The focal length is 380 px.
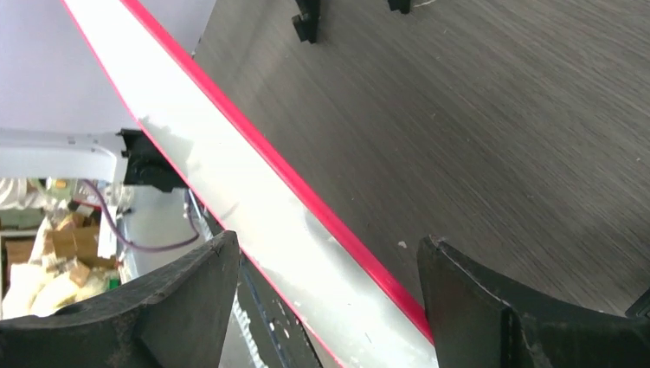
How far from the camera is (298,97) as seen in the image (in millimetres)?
506

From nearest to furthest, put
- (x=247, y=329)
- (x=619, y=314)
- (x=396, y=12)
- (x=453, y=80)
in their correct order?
1. (x=619, y=314)
2. (x=453, y=80)
3. (x=396, y=12)
4. (x=247, y=329)

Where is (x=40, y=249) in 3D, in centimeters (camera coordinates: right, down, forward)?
(-250.9, 58.2, 332.4)

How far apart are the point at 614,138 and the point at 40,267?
3961mm

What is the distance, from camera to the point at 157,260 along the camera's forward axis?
2.764 ft

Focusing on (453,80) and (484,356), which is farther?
(453,80)

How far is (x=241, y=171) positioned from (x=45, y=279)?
380.4cm

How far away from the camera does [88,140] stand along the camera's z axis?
54.4cm

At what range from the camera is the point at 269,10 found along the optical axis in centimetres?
56.5

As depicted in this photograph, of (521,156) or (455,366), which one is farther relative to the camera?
(521,156)

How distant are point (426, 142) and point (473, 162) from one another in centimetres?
5.2

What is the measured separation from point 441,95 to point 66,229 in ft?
11.111

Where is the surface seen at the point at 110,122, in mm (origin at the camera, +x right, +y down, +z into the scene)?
(-488, -140, 866)

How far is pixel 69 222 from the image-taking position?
3.326 meters

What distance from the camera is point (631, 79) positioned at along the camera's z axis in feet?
0.807

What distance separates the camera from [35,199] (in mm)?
908

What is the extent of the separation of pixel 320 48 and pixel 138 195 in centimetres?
69.7

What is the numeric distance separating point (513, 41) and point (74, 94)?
0.826 metres

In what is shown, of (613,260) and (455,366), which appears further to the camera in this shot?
(613,260)

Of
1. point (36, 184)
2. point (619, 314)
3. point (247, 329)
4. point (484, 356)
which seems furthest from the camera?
point (36, 184)

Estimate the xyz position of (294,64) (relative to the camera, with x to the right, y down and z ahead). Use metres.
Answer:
(-0.041, -0.162, 0.516)

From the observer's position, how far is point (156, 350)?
7.9 cm

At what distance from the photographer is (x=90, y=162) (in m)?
0.530
